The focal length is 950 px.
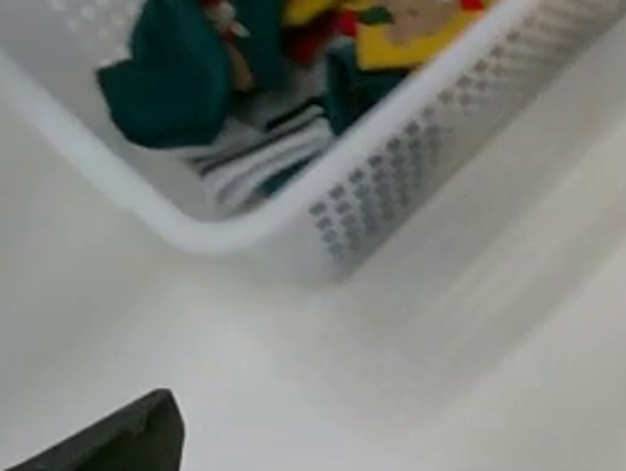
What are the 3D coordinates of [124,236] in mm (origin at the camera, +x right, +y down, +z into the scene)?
(-98, 1, 531)

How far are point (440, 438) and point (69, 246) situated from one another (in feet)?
0.809

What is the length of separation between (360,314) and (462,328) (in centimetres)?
5.1

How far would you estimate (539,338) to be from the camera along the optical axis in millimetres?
408

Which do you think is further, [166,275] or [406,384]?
[166,275]

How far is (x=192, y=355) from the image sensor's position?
47.0 centimetres

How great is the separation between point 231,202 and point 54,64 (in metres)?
0.134

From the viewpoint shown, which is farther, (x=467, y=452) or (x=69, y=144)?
(x=69, y=144)

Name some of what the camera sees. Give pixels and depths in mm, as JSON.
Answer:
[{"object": "white basket", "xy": [345, 210], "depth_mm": 414}]

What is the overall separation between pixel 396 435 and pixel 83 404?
0.528ft

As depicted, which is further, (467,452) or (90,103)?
(90,103)

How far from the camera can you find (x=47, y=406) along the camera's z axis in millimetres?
484

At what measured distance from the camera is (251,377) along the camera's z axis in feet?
1.480

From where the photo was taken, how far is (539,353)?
1.327 feet

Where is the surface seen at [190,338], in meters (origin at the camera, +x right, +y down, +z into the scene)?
(-0.058, 0.051, 0.477)

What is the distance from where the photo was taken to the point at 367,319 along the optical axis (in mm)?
447

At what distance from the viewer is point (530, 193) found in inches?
17.88

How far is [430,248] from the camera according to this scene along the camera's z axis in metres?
0.457
